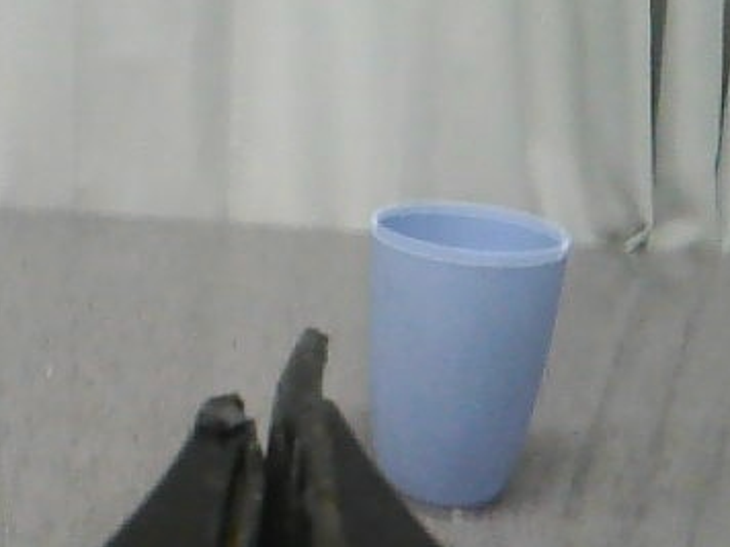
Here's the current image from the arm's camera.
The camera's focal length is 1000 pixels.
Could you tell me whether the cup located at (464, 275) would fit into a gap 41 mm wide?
no
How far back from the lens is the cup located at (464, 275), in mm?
I'd say 365 mm.
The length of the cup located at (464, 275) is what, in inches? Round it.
It's 5 in long.
